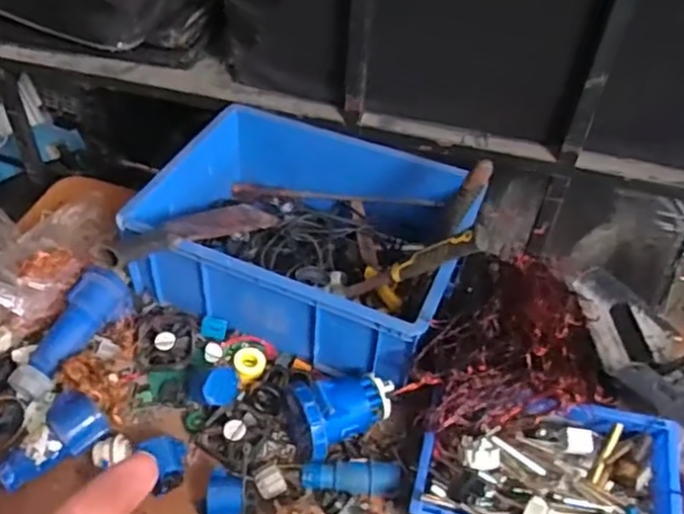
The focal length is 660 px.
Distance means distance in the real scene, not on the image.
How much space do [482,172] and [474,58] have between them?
25.5 centimetres

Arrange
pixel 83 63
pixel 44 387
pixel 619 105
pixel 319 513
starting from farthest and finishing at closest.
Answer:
pixel 83 63
pixel 619 105
pixel 44 387
pixel 319 513

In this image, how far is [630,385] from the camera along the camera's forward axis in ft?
2.796

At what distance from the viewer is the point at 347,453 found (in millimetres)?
940

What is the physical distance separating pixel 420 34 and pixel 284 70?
0.243 metres

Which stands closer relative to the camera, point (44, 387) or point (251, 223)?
point (44, 387)

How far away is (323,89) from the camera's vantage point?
1150mm

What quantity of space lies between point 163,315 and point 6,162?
102.9cm

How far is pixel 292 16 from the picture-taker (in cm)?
108.8

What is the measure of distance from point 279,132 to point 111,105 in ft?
3.063

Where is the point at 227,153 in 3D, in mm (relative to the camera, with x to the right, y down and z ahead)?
(-210, -189, 1199)

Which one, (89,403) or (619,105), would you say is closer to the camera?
(89,403)

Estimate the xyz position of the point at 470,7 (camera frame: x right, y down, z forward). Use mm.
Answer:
(202, -393, 1046)

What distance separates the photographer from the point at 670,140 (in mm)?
1078

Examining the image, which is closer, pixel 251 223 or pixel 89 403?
pixel 89 403

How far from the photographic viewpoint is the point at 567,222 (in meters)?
1.517

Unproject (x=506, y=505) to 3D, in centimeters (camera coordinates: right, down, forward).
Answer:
(20.5, 30.9, 82.8)

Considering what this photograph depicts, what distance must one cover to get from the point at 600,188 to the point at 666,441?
29.08 inches

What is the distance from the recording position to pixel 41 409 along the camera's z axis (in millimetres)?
925

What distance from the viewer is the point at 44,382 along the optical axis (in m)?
0.903

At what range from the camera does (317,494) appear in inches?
34.08

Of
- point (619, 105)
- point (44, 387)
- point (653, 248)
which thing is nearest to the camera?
point (44, 387)

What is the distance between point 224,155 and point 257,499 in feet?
2.011
